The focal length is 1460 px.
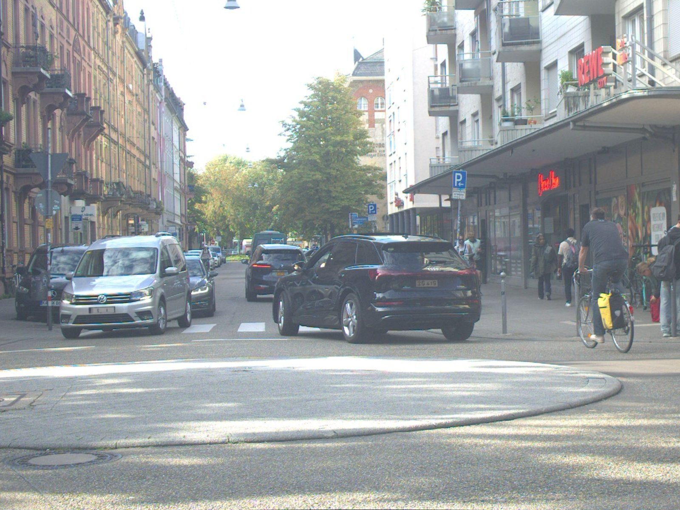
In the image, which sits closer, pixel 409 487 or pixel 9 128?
pixel 409 487

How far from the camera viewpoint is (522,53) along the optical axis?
38.2 meters

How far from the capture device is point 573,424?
11.0 meters

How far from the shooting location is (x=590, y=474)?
29.1 ft

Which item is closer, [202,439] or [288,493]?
[288,493]

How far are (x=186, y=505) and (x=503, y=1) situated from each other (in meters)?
39.5

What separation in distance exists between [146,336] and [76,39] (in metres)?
42.2

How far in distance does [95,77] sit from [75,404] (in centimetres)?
6057

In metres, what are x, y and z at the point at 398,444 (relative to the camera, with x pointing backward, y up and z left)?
(-10.22, -1.32, -0.41)

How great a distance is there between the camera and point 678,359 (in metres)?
17.0

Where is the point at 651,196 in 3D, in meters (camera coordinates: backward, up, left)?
(-29.76, 1.19, -6.39)

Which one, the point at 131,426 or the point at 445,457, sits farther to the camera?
the point at 131,426

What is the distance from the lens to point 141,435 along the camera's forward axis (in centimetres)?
1062

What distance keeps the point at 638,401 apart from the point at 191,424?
12.7 ft

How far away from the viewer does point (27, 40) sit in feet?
171

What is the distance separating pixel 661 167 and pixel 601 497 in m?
21.6

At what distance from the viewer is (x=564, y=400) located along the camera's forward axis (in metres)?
12.2

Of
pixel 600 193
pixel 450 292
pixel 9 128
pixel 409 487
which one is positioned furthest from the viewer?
pixel 9 128

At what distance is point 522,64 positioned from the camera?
42.5 metres

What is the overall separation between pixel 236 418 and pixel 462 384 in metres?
2.82

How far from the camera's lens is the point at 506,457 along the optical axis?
9464mm

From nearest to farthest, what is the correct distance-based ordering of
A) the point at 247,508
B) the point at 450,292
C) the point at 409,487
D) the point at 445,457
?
the point at 247,508, the point at 409,487, the point at 445,457, the point at 450,292

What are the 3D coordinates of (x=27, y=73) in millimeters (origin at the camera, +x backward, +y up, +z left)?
(-51785, 6409, 11078)
